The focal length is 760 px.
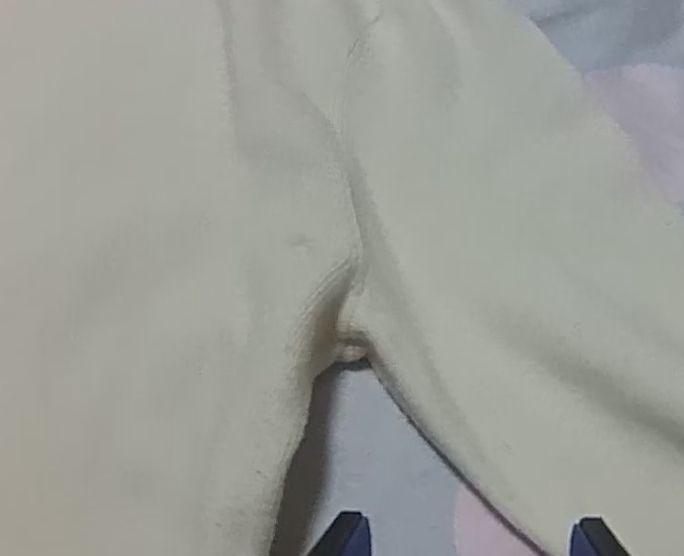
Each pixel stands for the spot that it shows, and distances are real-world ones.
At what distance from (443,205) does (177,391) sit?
4.04 inches

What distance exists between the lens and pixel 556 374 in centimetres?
22.0

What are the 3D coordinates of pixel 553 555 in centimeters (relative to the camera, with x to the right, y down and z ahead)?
(5.6, 7.5, 18.9)

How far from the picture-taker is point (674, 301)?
228 millimetres

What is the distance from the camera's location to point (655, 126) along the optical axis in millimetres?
264

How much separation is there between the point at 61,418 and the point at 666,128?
0.232 meters

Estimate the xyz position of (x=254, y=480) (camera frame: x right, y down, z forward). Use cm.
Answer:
(-2.5, 5.4, 19.9)

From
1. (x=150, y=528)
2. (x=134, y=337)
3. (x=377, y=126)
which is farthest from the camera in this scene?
(x=377, y=126)

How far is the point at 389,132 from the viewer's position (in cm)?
25.8

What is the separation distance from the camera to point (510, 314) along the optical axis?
22.8 centimetres

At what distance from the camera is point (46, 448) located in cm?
21.1

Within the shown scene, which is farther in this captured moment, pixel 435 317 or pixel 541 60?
pixel 541 60

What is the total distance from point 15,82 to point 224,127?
98 millimetres

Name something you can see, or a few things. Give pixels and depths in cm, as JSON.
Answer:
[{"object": "sweater", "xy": [60, 199], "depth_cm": 25.2}]

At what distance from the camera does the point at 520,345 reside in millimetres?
223

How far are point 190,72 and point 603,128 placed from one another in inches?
6.04

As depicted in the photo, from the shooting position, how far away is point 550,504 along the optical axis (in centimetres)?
19.8

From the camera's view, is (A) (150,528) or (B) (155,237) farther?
(B) (155,237)
